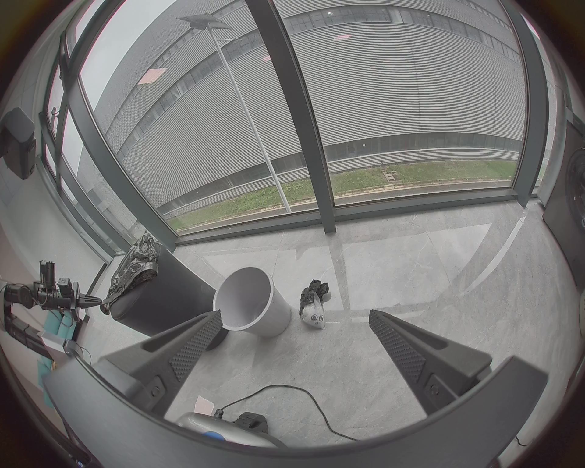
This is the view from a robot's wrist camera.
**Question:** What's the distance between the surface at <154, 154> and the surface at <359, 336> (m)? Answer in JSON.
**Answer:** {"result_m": 1.409}

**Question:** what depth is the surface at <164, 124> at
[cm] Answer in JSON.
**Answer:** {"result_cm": 58.4}

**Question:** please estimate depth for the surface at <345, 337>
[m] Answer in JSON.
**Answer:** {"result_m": 0.486}

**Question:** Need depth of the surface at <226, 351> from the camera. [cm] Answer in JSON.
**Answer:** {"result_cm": 56.0}

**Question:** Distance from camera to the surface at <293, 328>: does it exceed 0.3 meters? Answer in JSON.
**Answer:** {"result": true}

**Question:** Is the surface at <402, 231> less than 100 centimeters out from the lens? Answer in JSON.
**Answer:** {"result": true}

